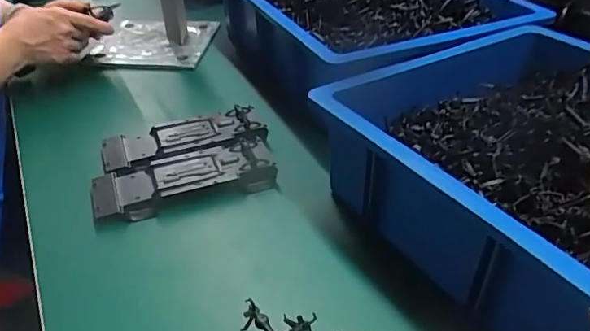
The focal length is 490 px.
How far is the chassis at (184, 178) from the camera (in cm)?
53.3
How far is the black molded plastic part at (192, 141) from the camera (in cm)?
58.9
